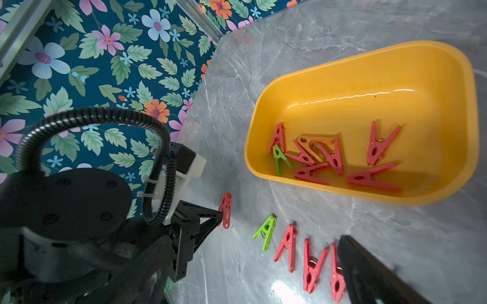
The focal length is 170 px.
Give me the range from the camera to the red clothespin located at (226, 209).
285 mm.
what correction lines the end effector up with the yellow storage box located at (369, 56)? horizontal and vertical
143 mm right and 89 mm up.
if the hand moves 300 mm straight ahead, does it still fall short of the yellow storage box located at (369, 56)
Reply YES or NO.
NO
Looking at the gripper, is the red clothespin located at (226, 209) off to its left or its right?
Left, judging by the image.
